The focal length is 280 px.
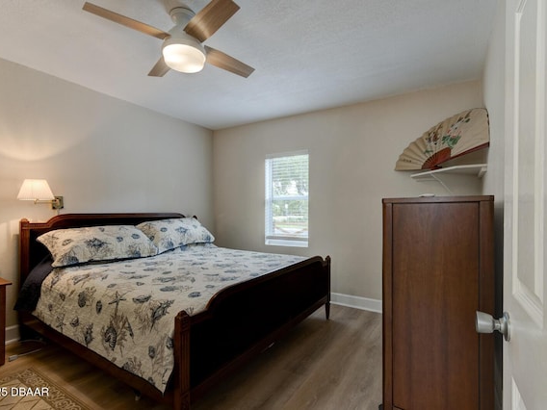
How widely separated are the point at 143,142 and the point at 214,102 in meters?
1.09

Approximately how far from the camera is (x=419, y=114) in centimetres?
309

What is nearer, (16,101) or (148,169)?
(16,101)

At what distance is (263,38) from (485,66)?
6.33 ft

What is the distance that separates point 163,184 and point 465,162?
368 centimetres

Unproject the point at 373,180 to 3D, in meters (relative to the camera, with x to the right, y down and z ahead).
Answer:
(1.20, -0.30, 3.37)

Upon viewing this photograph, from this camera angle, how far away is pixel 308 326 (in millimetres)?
2937

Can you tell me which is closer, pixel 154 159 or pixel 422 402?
pixel 422 402

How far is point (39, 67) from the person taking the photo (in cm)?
274

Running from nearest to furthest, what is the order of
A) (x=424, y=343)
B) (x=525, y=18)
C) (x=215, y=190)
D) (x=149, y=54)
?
(x=525, y=18)
(x=424, y=343)
(x=149, y=54)
(x=215, y=190)

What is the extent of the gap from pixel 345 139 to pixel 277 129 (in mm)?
1056

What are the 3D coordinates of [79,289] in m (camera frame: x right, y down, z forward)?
(-1.44, 0.63, 2.13)

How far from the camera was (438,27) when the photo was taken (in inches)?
79.8

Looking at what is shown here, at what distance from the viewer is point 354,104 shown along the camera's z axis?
3491 mm

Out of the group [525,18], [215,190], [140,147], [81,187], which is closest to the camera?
[525,18]

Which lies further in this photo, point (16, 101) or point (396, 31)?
point (16, 101)

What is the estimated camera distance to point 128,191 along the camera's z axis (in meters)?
3.58

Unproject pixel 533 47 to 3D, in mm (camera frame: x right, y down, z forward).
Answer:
(488, -296, 518)

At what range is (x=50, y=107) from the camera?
114 inches

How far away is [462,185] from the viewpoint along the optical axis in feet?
9.41

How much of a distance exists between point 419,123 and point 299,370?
108 inches

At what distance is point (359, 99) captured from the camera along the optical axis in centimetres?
336

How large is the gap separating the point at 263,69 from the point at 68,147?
2.21 meters
